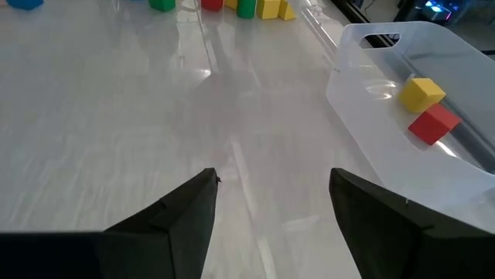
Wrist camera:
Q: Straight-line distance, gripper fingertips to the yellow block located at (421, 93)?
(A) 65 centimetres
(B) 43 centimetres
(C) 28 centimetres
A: (C) 28 centimetres
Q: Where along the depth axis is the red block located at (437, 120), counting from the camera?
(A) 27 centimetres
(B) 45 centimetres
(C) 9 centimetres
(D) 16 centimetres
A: (A) 27 centimetres
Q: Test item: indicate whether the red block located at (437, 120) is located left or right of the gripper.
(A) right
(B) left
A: (A) right
